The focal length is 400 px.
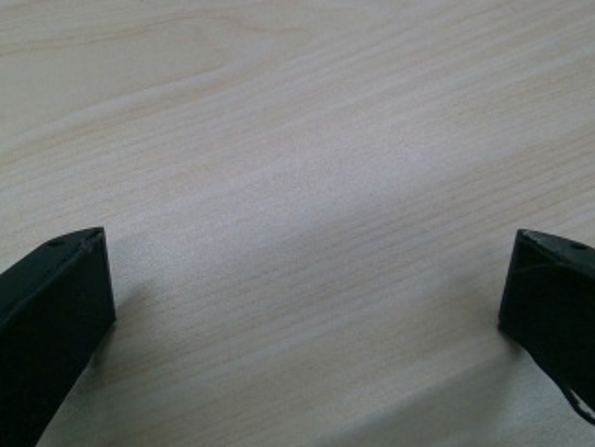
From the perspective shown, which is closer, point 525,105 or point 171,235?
point 171,235

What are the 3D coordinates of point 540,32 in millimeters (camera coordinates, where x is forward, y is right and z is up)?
(156, 90, 71)

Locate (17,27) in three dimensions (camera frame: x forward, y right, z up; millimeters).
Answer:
(142, -105, 74)

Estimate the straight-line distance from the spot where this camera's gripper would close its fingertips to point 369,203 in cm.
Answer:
2.2

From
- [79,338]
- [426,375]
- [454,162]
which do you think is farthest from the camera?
[454,162]

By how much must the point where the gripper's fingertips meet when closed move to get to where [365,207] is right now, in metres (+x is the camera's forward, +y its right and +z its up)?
(0.003, 0.017, 0.011)

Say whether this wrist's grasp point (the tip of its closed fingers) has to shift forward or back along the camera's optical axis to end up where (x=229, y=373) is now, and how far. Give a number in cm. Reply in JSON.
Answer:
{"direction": "back", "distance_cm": 2.0}

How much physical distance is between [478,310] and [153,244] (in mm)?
86

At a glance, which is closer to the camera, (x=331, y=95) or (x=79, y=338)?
(x=79, y=338)

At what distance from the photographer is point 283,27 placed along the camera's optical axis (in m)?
0.150

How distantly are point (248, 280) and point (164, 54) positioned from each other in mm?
90

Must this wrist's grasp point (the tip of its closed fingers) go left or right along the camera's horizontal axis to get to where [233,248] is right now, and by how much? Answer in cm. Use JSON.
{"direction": "left", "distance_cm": 2.0}

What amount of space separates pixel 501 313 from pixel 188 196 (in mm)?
88

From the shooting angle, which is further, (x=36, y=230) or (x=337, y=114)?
(x=337, y=114)

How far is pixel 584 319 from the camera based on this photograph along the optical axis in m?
0.073

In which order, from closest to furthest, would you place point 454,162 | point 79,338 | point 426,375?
point 79,338 < point 426,375 < point 454,162

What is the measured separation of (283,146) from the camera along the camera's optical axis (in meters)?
0.124

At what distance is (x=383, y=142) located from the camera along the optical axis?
127 millimetres

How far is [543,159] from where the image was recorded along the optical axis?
0.128 m

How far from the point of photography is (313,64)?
142mm

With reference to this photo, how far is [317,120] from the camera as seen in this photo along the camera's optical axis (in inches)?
5.12

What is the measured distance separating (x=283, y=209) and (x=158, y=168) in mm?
40

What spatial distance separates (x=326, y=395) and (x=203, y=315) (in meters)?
0.035

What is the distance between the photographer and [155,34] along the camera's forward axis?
0.474 ft

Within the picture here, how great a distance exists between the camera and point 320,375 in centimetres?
9.5

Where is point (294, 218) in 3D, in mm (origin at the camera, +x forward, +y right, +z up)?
(113, -1, 1)
